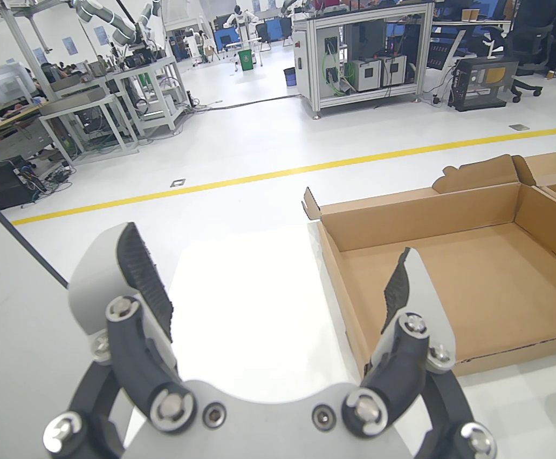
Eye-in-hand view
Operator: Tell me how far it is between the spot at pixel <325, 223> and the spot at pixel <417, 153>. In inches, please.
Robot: 77.6
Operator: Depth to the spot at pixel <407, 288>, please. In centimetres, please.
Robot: 9.7
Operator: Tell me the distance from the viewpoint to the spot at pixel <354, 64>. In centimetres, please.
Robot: 274.8
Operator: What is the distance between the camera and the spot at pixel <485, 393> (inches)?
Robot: 9.4
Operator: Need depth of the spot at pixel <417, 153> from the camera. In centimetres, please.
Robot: 199.9
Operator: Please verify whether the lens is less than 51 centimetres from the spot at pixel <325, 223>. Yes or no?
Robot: Yes
